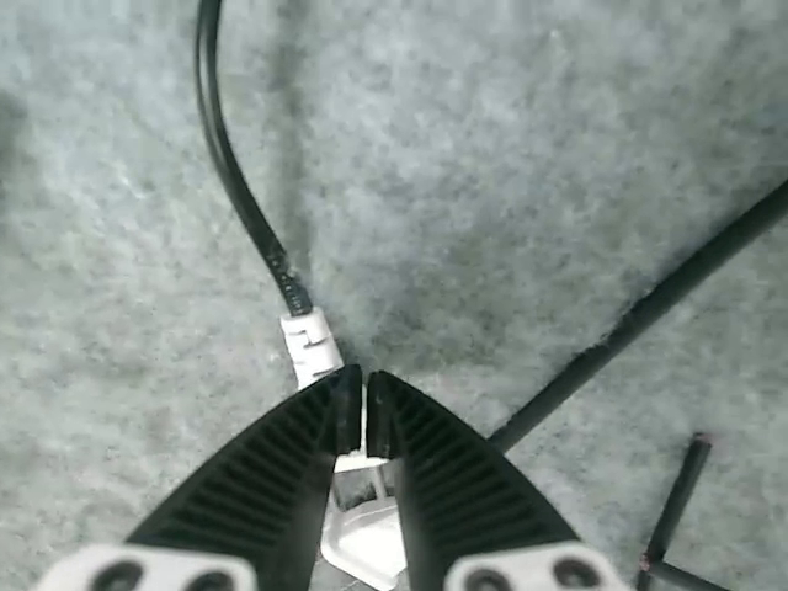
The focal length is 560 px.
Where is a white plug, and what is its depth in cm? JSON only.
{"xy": [309, 345], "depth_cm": 13.0}
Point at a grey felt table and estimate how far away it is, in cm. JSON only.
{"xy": [554, 148], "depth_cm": 11.3}
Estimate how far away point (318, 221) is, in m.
0.12
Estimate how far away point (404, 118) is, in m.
0.11
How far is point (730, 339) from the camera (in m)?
0.13
